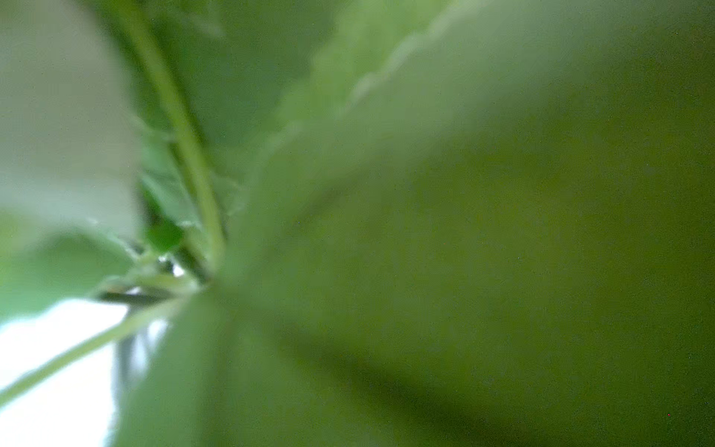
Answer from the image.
How far apart are point <415, 361> and point <330, 422> in real space, point to point in mm? Digits only. 19
depth from camera for point <151, 360>
[mm] Digits only. 59
How much distance separates the camera from point <330, 422> in mm? Digits only. 46
Find the depth of point <122, 405>. [mm] Digits only. 55
